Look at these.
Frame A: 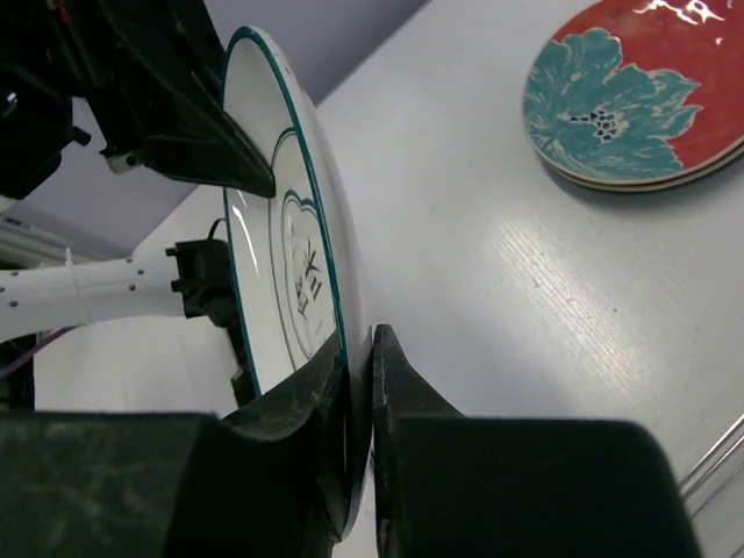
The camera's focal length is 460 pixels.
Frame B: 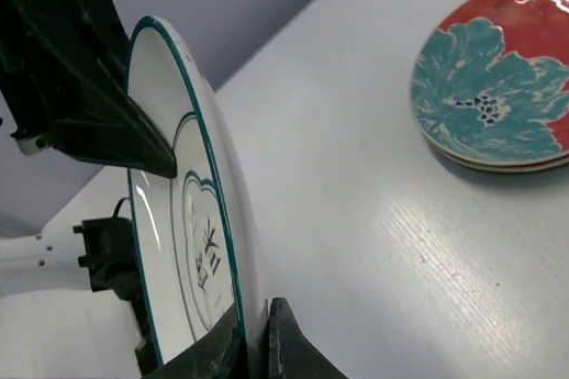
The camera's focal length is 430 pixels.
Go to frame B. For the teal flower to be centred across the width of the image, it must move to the left.
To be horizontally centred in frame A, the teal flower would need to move left.
